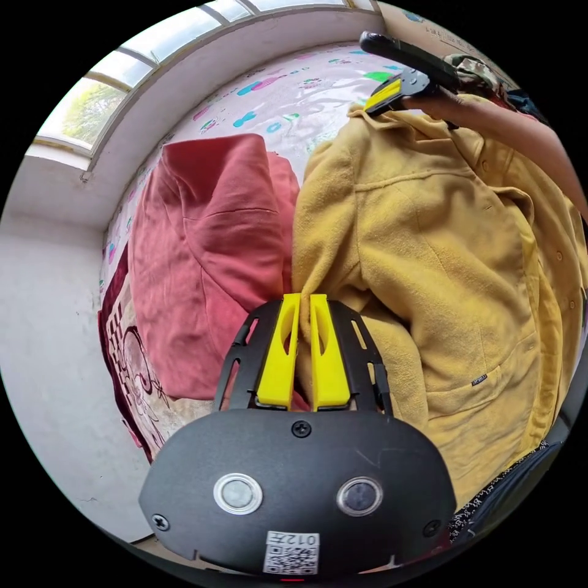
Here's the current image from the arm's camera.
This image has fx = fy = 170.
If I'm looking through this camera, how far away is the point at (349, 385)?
Close to 66 mm.

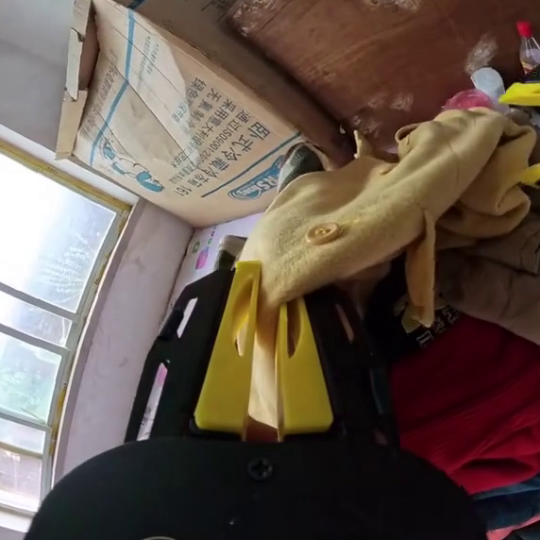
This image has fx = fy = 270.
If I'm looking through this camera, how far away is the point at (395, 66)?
Close to 457 mm.

